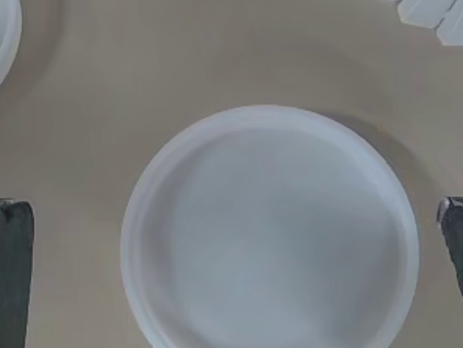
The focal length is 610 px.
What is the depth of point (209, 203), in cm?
14.5
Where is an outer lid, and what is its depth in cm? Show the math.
Pixel: (270, 252)
Edge pixels: (120, 255), (420, 255)
Size in the image = 420 - 120 = 300 px
True size ≈ 6.6 cm
Depth = focal length × true size / size in the image = 610 × 6.6 / 300 = 13.4 cm
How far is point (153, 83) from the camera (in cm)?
15.8
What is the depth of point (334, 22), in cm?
15.4
